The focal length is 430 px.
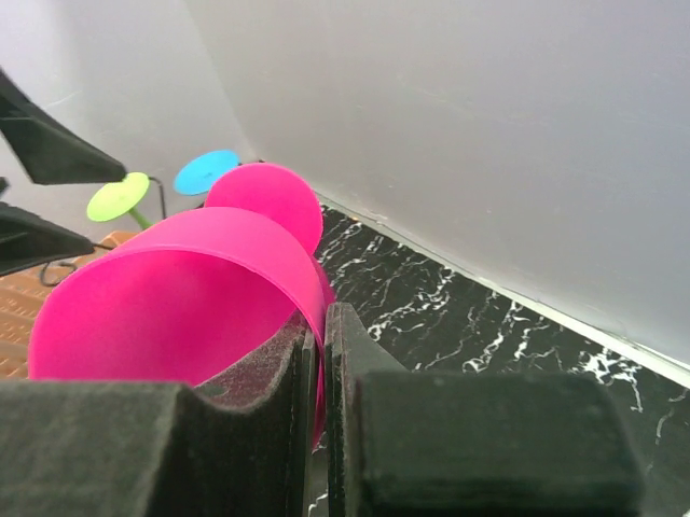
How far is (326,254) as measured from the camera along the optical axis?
815mm

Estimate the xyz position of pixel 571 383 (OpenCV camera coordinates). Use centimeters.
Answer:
(1.8, 1.0, 3.4)

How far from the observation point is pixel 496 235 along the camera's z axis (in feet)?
2.132

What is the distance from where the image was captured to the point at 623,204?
0.479 meters

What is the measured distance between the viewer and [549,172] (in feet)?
1.699

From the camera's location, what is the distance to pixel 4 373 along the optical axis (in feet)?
1.680

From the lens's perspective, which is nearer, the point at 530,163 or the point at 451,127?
the point at 530,163

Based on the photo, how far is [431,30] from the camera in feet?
1.660

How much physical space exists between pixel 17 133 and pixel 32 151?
1.5 cm

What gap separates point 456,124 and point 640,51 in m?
0.225

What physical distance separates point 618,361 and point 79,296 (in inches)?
25.37

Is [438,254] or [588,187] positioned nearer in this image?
[588,187]

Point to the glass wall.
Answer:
[182,291]

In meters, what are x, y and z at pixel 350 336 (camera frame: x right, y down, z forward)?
(0.001, 0.018, 0.105)

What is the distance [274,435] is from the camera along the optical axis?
0.065 m

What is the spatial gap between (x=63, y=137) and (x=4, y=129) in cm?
3.7

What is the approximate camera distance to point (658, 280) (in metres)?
0.510

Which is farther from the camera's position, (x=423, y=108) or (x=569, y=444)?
(x=423, y=108)
